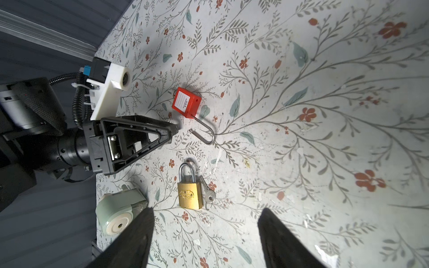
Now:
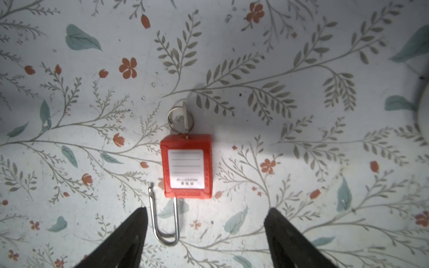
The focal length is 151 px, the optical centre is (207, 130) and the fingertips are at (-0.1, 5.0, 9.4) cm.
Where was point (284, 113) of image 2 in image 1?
[243, 31]
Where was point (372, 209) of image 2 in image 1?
[329, 50]
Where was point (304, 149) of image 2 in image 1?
[260, 42]
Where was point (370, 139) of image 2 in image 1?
[300, 9]
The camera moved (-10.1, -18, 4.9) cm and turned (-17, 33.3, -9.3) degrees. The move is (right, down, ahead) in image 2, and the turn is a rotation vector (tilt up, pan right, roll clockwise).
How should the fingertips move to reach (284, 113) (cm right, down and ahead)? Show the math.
Same point in image 1: (243, 31)
Lens distortion: small
Corrected for the turn = (243, 31) rotated by (17, -33.3, 9.3) degrees = (175, -49)
Parallax in y = -49 - 113 = -162 px
Pixels from centre = -49 - 130 = -179 px
Depth = (focal length × move down - pixels from centre × move ahead) / parallax = (151 × (-18) - (-179) × 4.9) / (-162) = (-2718 - (-877.1)) / (-162) = -1840.9 / (-162) = 11.4 cm
Right of the camera = (x - centre x) × depth / focal length = (284 - 207) × 11.4 / 151 = 5.8 cm
Down from the camera = (y - centre y) × depth / focal length = (113 - 130) × 11.4 / 151 = -1.3 cm
From the fingertips = (right, down, depth) - fingertips = (5.8, -1.3, 11.4) - (-0.1, 5.0, 9.4) = (5.9, -6.3, 2.0) cm
Between the fingers? no
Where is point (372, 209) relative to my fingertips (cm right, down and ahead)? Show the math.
Same point in image 1: (329, 50)
Lens distortion: small
Corrected for the turn = (329, 50) rotated by (17, -33.3, 9.3) degrees = (244, 27)
Parallax in y = 27 - 209 = -182 px
Pixels from centre = 27 - 130 = -103 px
Depth = (focal length × move down - pixels from centre × move ahead) / parallax = (151 × (-18) - (-103) × 4.9) / (-182) = (-2718 - (-504.7)) / (-182) = -2213.3 / (-182) = 12.2 cm
Right of the camera ≈ 13.4 cm
Down from the camera ≈ 6.0 cm
From the fingertips = (right, down, depth) - fingertips = (13.4, 6.0, 12.2) - (-0.1, 5.0, 9.4) = (13.5, 1.0, 2.8) cm
Between the fingers? no
